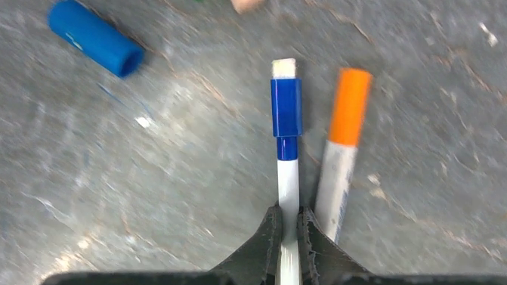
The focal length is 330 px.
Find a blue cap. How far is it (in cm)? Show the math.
Location: (90, 35)
Opposite edges: (84, 52), (105, 22)
Apparent size = √((105 − 84)² + (52 − 22)²) = 37 px
True size ≈ 1.4 cm
Depth = focal length × true size / apparent size = 330 × 1.4 / 37 = 12.5 cm
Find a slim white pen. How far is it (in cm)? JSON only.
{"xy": [285, 84], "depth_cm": 12.6}
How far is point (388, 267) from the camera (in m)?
0.160
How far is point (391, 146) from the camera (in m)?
0.144
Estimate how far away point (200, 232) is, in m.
0.157
